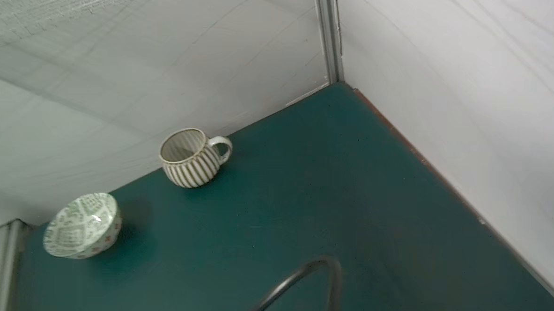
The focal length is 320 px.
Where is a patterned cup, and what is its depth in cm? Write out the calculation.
Pixel: (191, 158)
Edge pixels: (170, 136), (216, 173)
Size in the image = √((216 - 170)² + (173 - 136)²) = 59 px
Physical size ≈ 11.5 cm
Distance from the camera = focal length · physical size / size in the image = 320 · 11.5 / 59 = 62.4 cm
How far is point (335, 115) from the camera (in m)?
0.72
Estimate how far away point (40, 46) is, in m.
0.50
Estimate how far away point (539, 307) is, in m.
0.43
